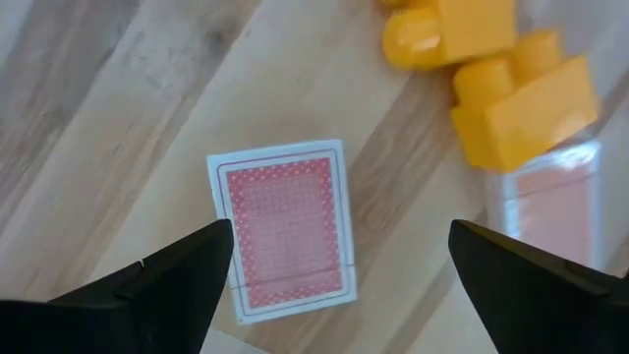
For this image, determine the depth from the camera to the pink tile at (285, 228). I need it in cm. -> Roughly 16.2cm.
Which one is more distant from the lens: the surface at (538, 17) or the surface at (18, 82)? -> The more distant is the surface at (538, 17).
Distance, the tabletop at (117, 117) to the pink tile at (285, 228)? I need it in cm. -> That's roughly 9.7cm.
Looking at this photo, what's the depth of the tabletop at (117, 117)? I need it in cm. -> The depth is 15.2cm.
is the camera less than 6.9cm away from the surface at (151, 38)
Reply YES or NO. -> NO
